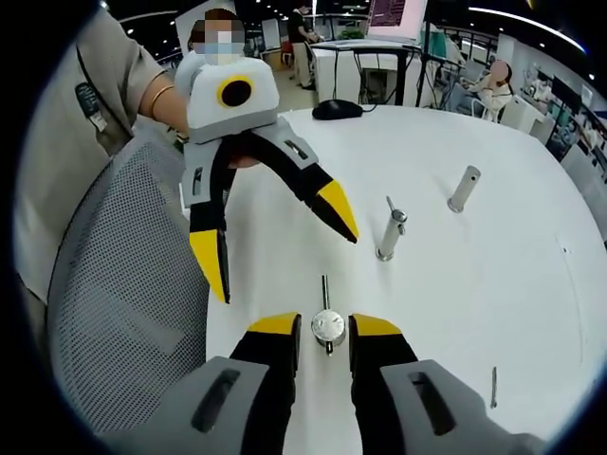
The straight-line distance between the surface at <321, 211> and the surface at <308, 396> is 15.5cm.
In this image, the surface at <182, 295> is behind the surface at <308, 396> by roughly 6.9cm.
The picture puts the surface at <178, 182> at a depth of 21.2cm.
The distance from the camera to the surface at <342, 282> comes out to 18.2cm.
In the real scene, the surface at <178, 182> and the surface at <342, 282> are separated by 23.5cm, point to point.
The surface at <188, 146> appears at a camera distance of 13.1cm.
